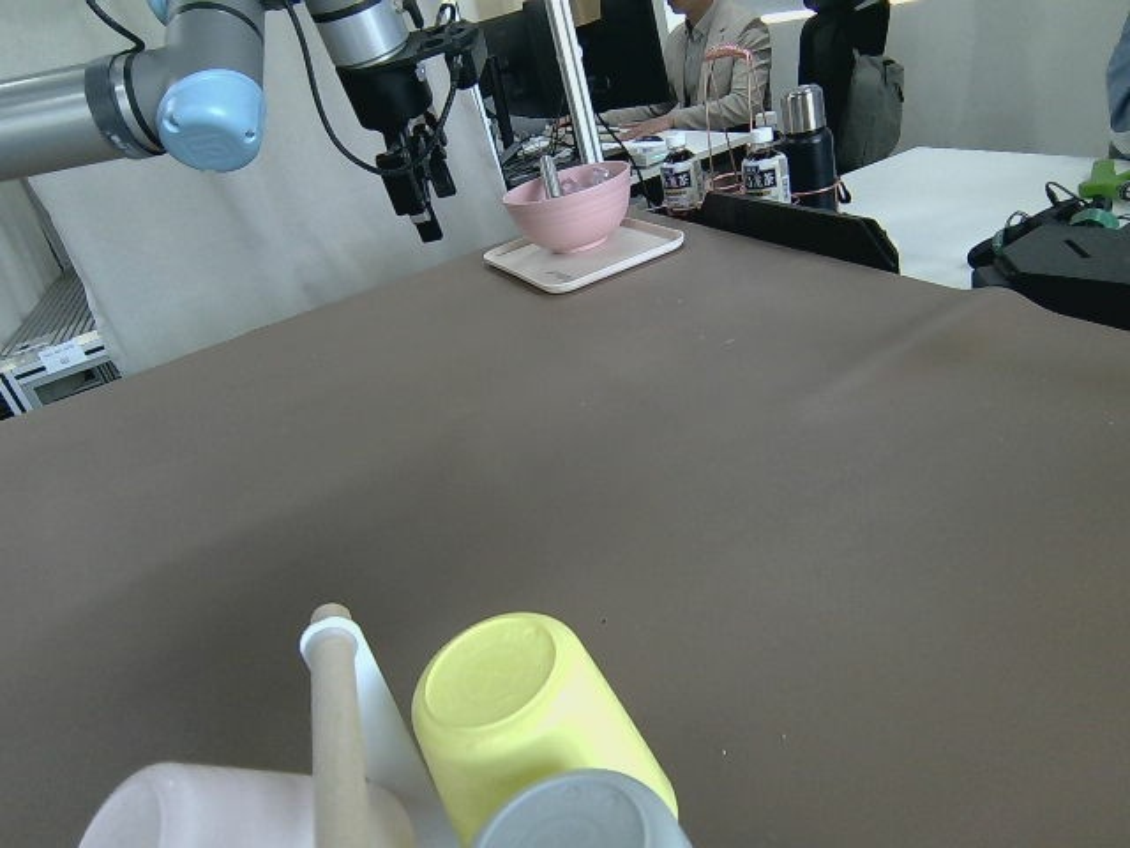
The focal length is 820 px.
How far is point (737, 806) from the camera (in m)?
0.37
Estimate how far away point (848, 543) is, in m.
0.51
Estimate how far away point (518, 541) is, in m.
0.60
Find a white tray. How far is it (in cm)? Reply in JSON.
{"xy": [638, 242], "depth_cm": 119.3}
